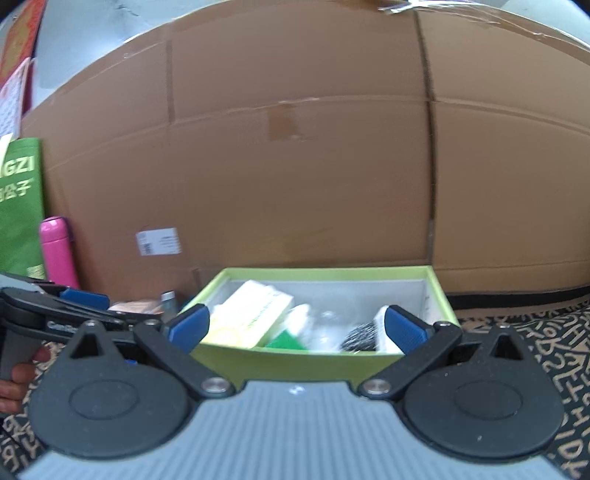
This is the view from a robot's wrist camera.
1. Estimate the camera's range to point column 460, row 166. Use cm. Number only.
25.8
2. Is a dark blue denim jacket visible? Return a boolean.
False
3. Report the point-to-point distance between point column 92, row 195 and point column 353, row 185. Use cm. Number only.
43.2
